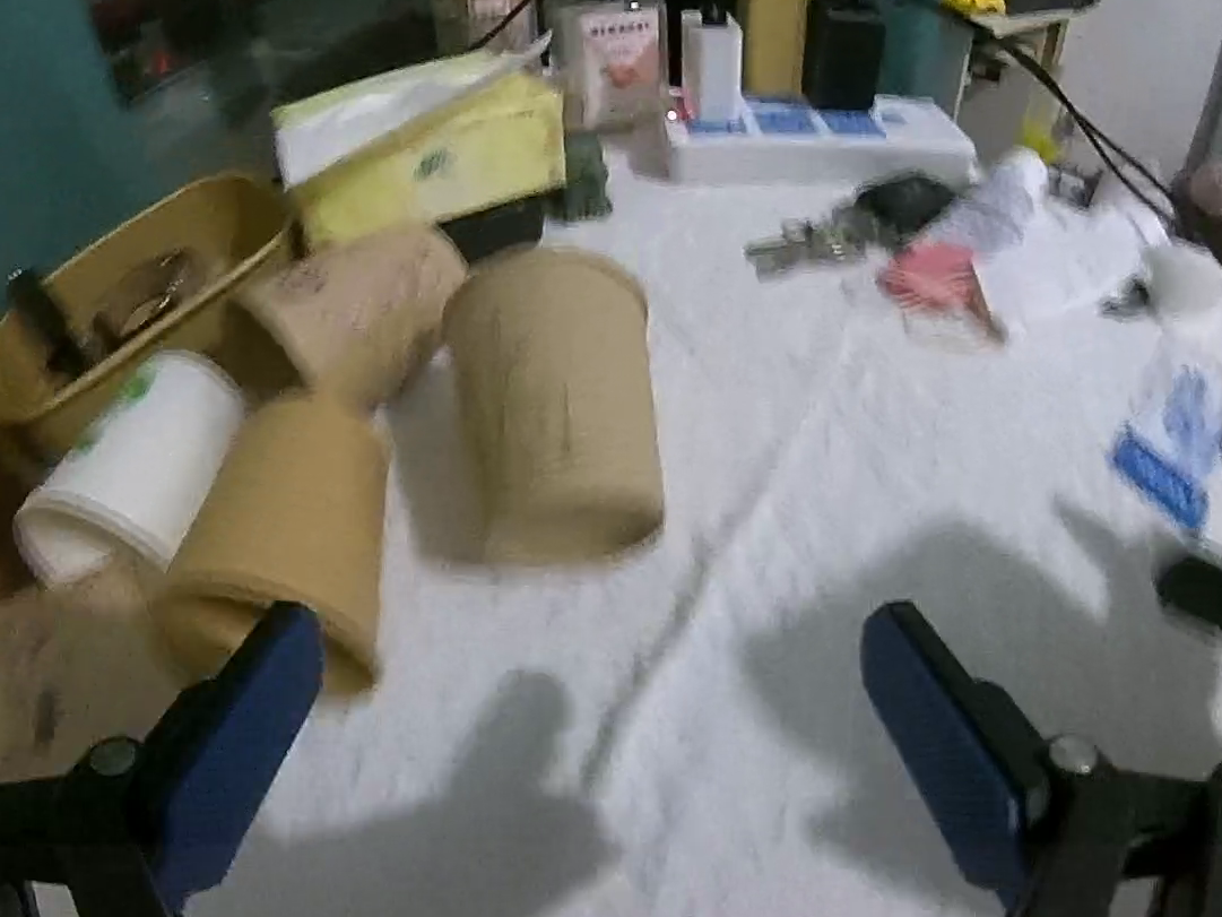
**Question:** Hey, how wide's the brown paper cup near (x=549, y=328)? Tell me briefly.
**Answer:** 2.3 inches, roughly.

**Question:** The brown paper cup near (x=549, y=328) — how long is it? Tell me briefly.
**Answer:** Best guess, 4.1 inches.

**Question:** I want to know how far the brown paper cup near (x=549, y=328) is from the camera. Tell me briefly.
**Answer:** About 8.5 inches from the camera.

